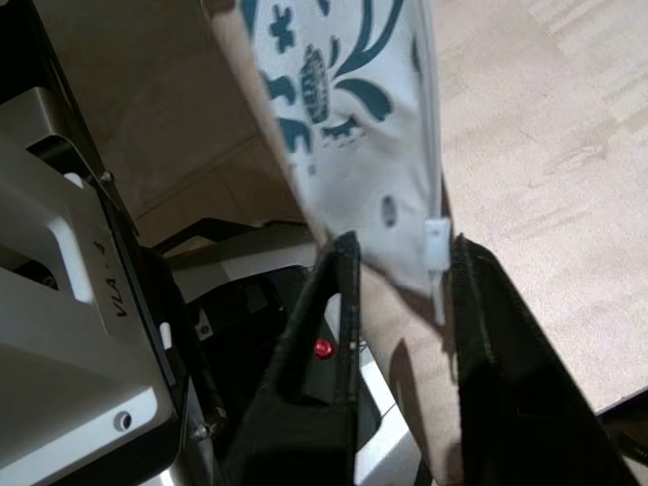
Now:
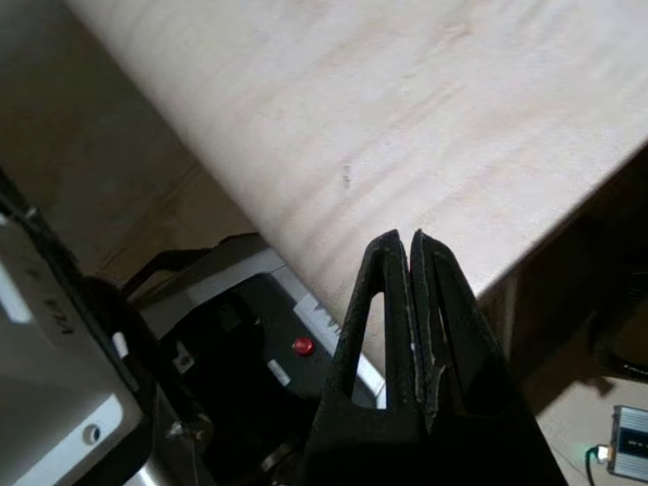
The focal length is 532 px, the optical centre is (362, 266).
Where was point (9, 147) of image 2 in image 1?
[80, 72]
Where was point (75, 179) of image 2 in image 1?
[136, 119]
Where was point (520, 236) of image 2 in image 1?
[612, 387]
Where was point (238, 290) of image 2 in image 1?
[272, 275]
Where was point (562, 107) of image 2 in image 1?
out of view
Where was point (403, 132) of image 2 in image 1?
[516, 243]
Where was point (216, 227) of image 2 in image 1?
[264, 208]
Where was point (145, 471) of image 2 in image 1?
[166, 473]
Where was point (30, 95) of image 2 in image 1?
[111, 26]
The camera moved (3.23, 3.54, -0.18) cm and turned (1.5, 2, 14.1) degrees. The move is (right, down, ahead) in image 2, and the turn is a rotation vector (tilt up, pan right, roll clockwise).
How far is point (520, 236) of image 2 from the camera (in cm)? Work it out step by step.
Match in image 1: (612, 387)
Lens distortion: small
Without the rotation = (612, 387) rotated by (-1.5, -2, -14.1) degrees = (614, 338)
Disparity in y = 338 - 236 = 102 px
Pixels from centre = 338 - 266 = 72 px
Depth = (focal length * move down - pixels from centre * move ahead) / disparity = (532 * 3.54 - 72 * (-0.18)) / 102 = (1883.28 - (-12.96)) / 102 = 1896.24 / 102 = 18.6 cm
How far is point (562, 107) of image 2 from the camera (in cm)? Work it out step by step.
Match in image 1: out of view, so can't triangulate
Depth ≈ 19.4 cm
